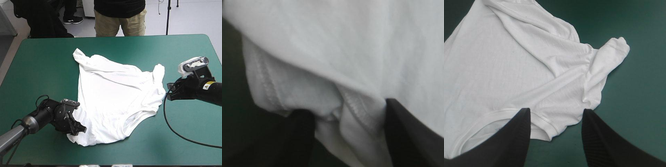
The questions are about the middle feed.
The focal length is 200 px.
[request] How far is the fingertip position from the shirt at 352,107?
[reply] ~1.4 centimetres
